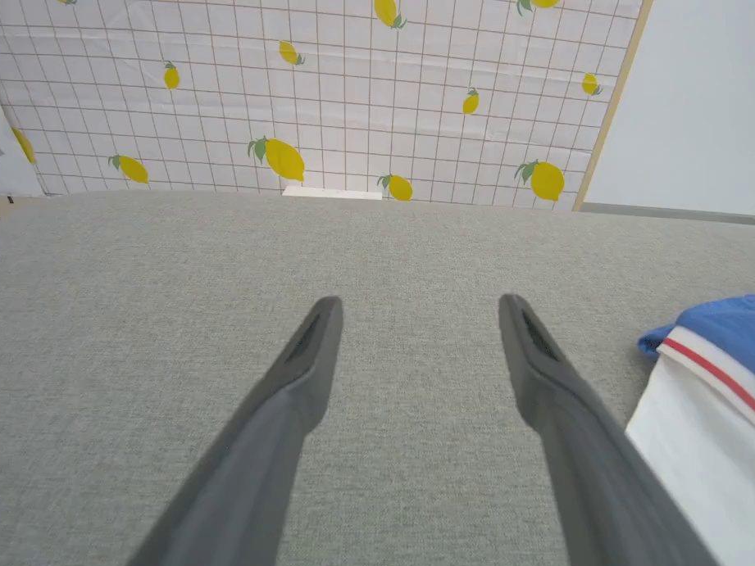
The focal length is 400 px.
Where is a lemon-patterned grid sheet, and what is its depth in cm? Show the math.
Location: (293, 88)
Edge pixels: (1, 104), (611, 104)
Apparent span = 611 − 1 = 610 px
Physical span ≈ 125.6 cm
Depth = focal length × physical span ÷ apparent span = 400 × 125.6 ÷ 610 = 82.4 cm
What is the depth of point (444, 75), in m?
0.783
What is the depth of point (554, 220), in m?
0.398
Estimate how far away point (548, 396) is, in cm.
8.0
